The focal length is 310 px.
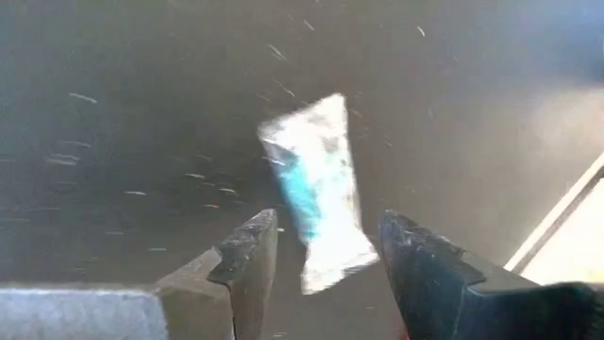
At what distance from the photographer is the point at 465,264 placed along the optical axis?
0.219 ft

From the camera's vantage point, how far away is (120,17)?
0.09 meters

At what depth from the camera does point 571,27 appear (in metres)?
0.20

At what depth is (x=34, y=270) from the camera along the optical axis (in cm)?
9.5

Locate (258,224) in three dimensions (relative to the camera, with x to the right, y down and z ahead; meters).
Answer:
(-0.013, 0.015, 0.089)

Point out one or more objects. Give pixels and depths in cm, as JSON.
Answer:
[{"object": "candy", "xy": [316, 179], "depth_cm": 12.8}]

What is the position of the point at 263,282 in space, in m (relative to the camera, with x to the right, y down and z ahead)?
(-0.011, 0.030, 0.084)

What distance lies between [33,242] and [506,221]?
26.6 centimetres

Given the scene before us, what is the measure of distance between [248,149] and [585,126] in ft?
0.92

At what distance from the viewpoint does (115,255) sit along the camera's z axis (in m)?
0.10

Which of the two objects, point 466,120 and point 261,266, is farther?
point 466,120

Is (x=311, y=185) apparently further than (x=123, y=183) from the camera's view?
Yes

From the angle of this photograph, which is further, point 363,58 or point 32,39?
point 363,58

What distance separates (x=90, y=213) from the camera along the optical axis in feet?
0.32

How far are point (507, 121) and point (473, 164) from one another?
0.04 meters

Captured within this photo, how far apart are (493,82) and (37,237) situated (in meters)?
0.22

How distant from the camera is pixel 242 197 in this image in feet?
0.40

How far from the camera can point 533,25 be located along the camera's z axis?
7.11 inches
